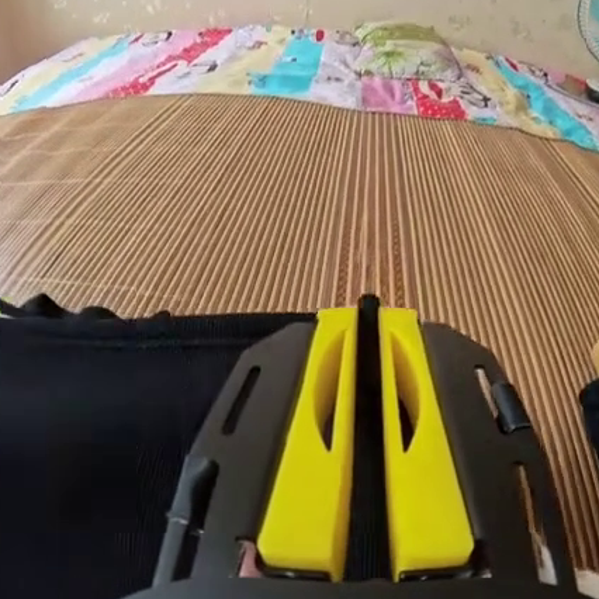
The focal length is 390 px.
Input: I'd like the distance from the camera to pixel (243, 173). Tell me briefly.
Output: 625 mm, roughly.
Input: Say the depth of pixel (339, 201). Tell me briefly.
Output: Its depth is about 574 mm.
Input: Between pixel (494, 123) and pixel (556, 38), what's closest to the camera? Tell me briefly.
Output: Pixel (494, 123) is nearer the lens.
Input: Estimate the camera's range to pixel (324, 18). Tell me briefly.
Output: Looks like 1501 mm.
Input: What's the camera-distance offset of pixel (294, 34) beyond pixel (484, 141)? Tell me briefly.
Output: Pixel (294, 34) is farther by 680 mm.
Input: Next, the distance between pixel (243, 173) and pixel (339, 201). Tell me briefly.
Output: Best guess: 168 mm.
